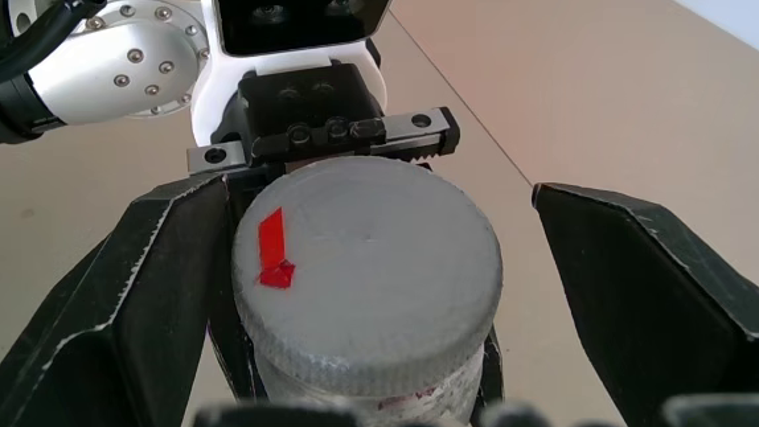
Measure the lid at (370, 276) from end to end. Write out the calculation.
True size: about 4.4 cm
Opposite edges: (233, 276), (500, 276)
Size in pixels = 500 - 233 = 267 px
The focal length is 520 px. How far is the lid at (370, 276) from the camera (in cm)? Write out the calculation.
Depth = focal length * true size / size in pixels = 520 * 4.4 / 267 = 8.6 cm
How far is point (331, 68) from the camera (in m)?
0.150
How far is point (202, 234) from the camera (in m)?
0.085
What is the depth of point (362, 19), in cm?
13.1
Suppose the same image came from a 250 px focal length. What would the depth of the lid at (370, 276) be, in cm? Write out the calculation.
Depth = focal length * true size / size in pixels = 250 * 4.4 / 267 = 4.1 cm
